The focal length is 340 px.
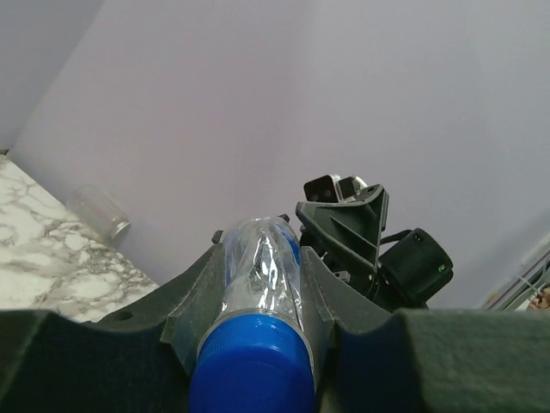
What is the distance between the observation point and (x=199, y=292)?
0.312ft

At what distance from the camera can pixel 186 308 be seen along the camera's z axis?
8.2 cm

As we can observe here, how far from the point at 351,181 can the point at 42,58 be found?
27.35 inches

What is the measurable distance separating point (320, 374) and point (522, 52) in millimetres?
772

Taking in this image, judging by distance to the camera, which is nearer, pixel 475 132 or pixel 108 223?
pixel 475 132

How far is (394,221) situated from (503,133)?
0.868 feet

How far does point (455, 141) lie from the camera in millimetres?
658

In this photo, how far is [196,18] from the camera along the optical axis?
2.247 feet

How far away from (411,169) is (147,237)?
59.6 cm

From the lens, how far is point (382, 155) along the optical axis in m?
0.68

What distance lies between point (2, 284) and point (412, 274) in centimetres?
56.0

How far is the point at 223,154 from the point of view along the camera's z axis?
2.377ft

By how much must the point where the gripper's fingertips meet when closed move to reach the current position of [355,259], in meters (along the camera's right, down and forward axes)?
(0.065, 0.017, 0.102)

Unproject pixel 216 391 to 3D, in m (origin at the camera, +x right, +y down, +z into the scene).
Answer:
(-0.014, 0.042, 0.077)

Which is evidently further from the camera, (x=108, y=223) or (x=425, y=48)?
(x=108, y=223)

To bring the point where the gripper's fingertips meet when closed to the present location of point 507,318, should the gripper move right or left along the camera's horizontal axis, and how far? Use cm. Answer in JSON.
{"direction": "right", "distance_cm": 3.0}

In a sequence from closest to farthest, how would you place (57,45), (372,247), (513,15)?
(372,247) → (513,15) → (57,45)

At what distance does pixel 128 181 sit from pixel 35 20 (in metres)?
0.34

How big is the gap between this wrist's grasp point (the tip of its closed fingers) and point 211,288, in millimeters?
42

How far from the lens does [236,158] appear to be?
2.370 ft

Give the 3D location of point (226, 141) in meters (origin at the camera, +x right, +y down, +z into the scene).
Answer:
(-0.110, -0.147, 0.719)

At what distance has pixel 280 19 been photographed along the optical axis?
0.66m

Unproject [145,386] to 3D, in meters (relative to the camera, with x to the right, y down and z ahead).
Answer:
(-0.024, 0.032, 0.061)

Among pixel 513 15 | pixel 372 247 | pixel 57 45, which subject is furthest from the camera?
pixel 57 45

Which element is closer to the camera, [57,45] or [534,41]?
[534,41]

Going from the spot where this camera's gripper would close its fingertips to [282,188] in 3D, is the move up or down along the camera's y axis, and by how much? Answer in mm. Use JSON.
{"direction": "up", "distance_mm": 67}

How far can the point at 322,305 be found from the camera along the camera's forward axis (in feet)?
0.27
